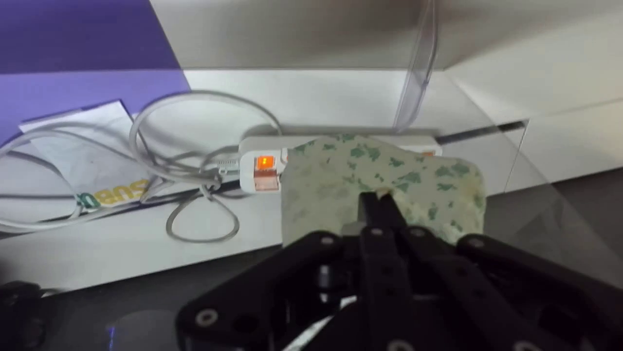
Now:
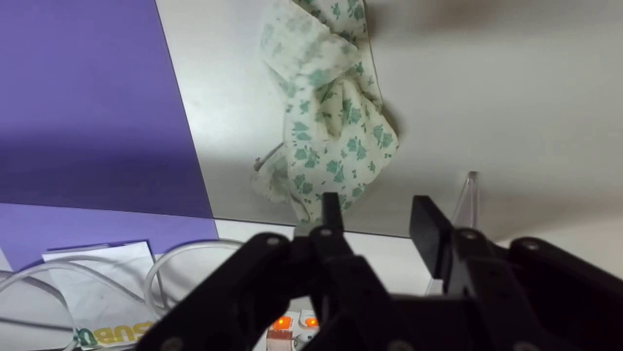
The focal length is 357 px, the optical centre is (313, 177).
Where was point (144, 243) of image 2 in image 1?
[118, 103]
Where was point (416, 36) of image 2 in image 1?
out of view
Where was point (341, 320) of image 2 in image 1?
on the gripper
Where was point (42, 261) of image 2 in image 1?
[21, 133]
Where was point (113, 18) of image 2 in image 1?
out of view
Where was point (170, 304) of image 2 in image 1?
[159, 162]
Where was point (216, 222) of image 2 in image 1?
[185, 73]
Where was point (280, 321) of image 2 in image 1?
[264, 162]
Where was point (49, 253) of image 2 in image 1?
[25, 124]
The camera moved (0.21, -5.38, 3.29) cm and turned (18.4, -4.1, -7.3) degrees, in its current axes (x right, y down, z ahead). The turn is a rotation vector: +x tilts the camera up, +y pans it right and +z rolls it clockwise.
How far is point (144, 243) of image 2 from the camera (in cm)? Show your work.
Match in image 1: (118, 103)
Lens distortion: small
With the camera's turn undone = (118, 103) rotated by (-18.4, 4.1, 7.3) degrees = (157, 198)
Disparity in y = 198 - 243 = -45 px
Pixels from centre = 198 - 177 = 21 px
Depth = (focal length · move down - pixels from centre · move ahead) / disparity = (357 · (-5.38) - 21 · 3.29) / (-45) = (-1920.66 - 69.09) / (-45) = -1989.75 / (-45) = 44.2 cm
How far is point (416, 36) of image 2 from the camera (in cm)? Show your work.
Match in image 1: out of view, so can't triangulate
Depth by eye ≈ 37.3 cm
